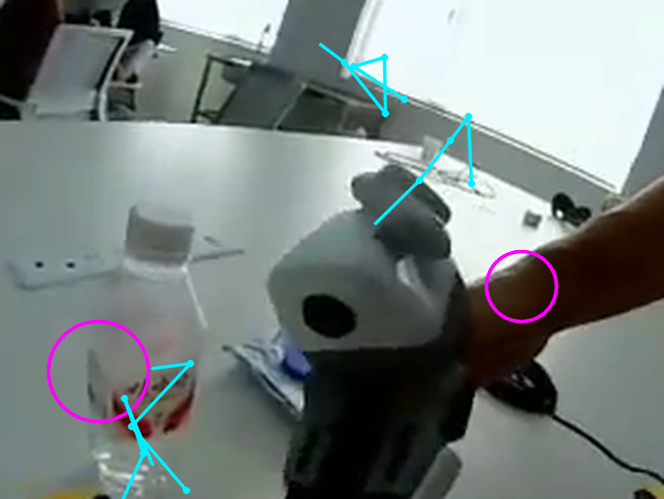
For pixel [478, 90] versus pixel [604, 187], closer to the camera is pixel [604, 187].
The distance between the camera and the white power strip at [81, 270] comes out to 48 cm.
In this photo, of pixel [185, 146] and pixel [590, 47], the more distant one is pixel [590, 47].
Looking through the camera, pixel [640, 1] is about 196 cm away.
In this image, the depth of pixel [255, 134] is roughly 135 cm.
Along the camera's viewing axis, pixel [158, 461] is 25 cm out.
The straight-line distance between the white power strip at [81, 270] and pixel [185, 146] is 61 cm.
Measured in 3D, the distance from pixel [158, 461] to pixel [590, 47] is 262 cm.
